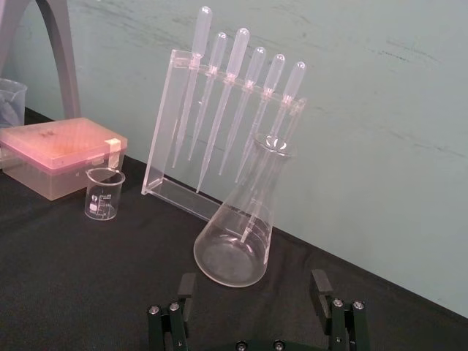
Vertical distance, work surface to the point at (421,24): 341 mm.
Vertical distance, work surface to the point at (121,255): 0 mm.
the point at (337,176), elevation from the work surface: 34 mm.
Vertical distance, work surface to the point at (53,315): 0 mm.
